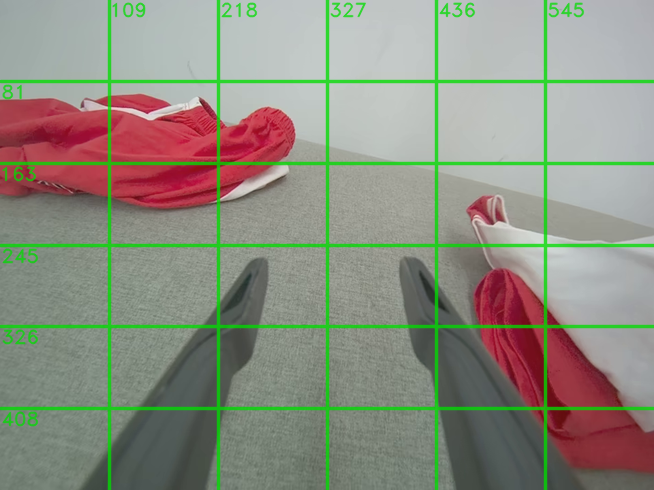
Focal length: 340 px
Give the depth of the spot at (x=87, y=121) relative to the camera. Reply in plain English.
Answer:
24.2 centimeters from the camera.
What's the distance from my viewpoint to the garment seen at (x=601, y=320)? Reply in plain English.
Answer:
Somewhere near 17.2 centimeters.
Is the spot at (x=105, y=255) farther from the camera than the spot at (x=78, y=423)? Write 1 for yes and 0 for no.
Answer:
1
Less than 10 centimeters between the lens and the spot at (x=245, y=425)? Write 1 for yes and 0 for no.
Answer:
0
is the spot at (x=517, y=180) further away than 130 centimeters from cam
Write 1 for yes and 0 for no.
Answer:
0
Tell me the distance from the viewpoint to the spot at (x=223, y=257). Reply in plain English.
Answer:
Its depth is about 21.1 centimeters.
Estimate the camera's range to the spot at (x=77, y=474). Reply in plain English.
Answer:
12.3 centimeters.
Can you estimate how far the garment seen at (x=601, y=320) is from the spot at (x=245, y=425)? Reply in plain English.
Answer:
They're about 18.6 centimeters apart.
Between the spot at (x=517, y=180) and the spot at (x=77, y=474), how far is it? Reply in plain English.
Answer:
It's about 67.5 centimeters.
